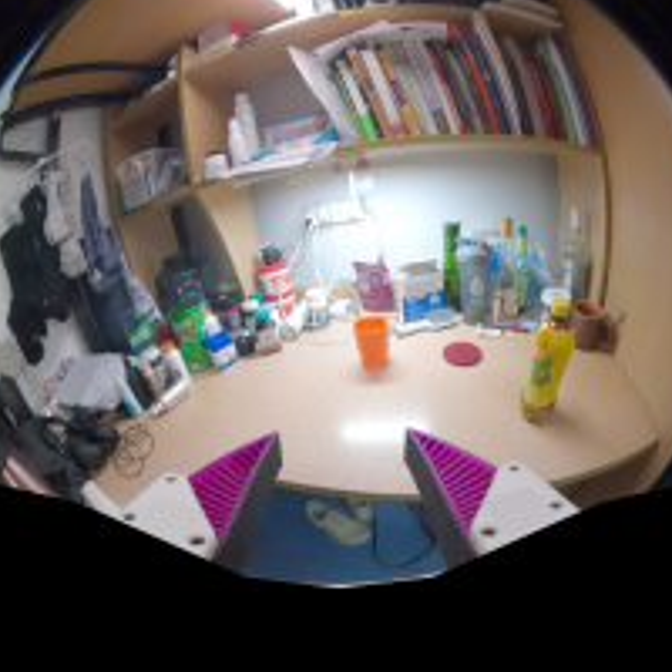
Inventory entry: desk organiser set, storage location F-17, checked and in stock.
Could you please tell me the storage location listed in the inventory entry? F-17
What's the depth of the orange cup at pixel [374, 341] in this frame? The camera is 23.4 inches from the orange cup at pixel [374, 341].
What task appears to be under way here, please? Possibly moving items on a desktop
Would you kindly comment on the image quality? Somewhat blurry, with fisheye distortion
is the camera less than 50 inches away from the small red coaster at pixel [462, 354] Yep
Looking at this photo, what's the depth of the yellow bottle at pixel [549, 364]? Close to 13.5 inches.
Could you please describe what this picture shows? A fisheye view of a cluttered wooden desk with an orange cup, a round red coaster and a yellow drink bottle on it, shelves of books above, and two gripper fingers in the foreground.
